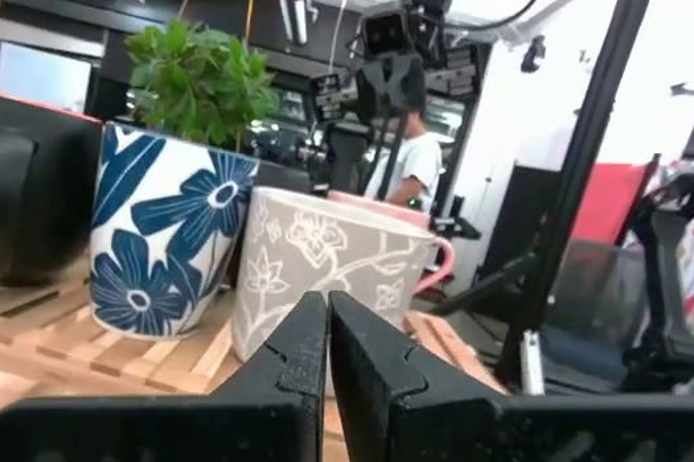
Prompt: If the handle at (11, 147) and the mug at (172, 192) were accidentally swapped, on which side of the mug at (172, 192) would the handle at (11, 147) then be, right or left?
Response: right

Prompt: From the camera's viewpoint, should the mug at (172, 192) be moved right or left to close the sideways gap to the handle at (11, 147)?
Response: left

